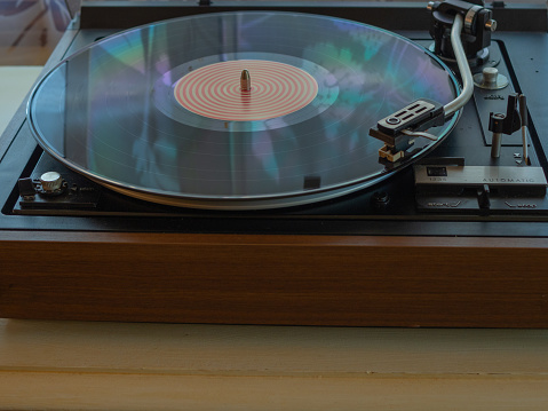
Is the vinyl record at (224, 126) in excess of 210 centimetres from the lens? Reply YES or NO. NO
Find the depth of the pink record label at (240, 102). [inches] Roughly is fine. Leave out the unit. 34
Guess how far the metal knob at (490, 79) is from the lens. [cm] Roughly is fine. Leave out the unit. 89
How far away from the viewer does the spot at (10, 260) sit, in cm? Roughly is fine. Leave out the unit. 76
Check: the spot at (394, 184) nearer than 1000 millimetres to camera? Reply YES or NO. YES
